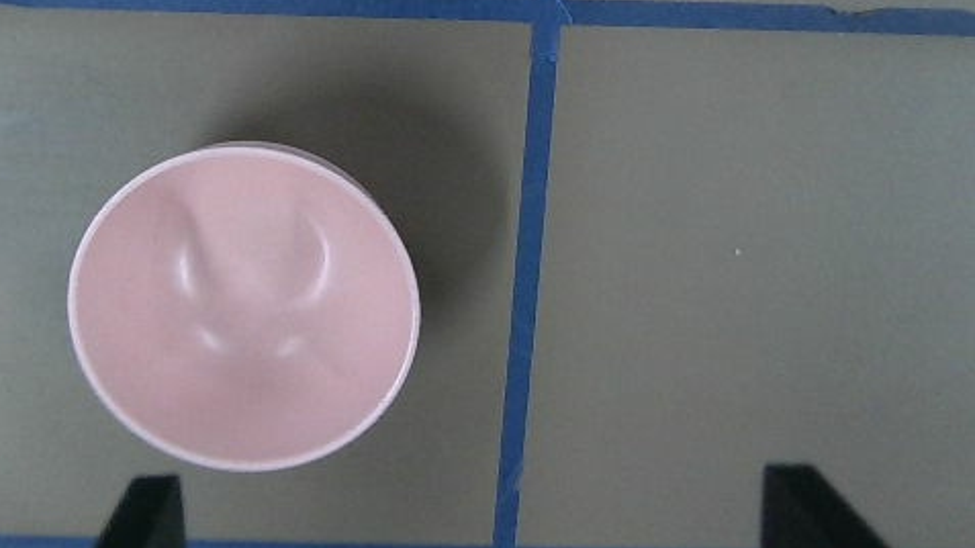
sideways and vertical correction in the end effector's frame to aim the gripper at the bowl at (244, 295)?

left by 7.4 centimeters / down by 2.2 centimeters

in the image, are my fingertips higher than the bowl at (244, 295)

no

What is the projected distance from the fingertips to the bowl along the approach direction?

approx. 21.3 centimeters

